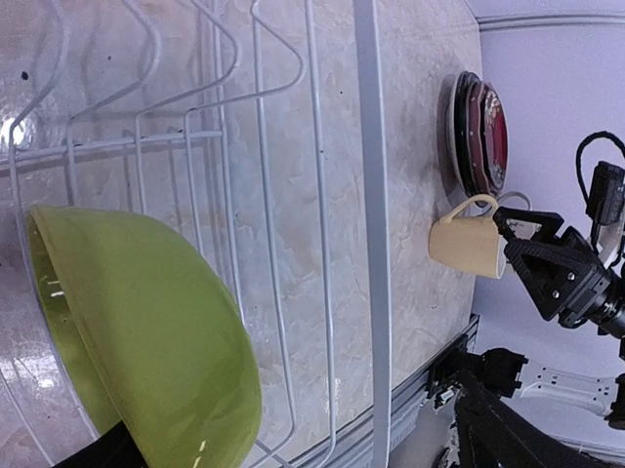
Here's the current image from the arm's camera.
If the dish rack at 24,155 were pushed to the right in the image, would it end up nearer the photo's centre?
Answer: yes
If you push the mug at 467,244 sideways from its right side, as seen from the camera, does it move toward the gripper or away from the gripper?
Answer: toward the gripper
